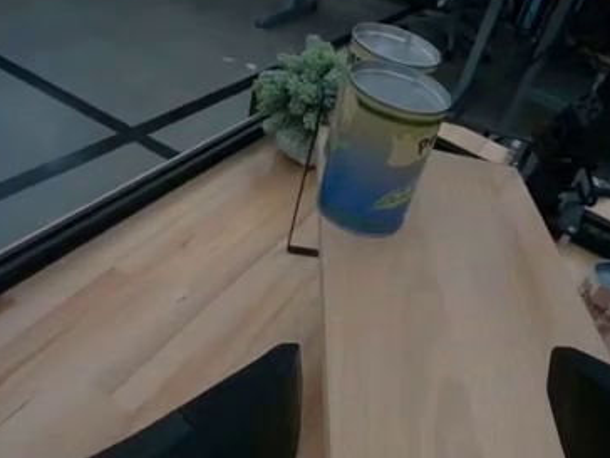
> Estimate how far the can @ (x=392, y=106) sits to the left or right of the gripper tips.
8 mm left.
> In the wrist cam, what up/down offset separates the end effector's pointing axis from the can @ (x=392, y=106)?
44 mm up.
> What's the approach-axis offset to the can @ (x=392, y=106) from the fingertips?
244 mm.
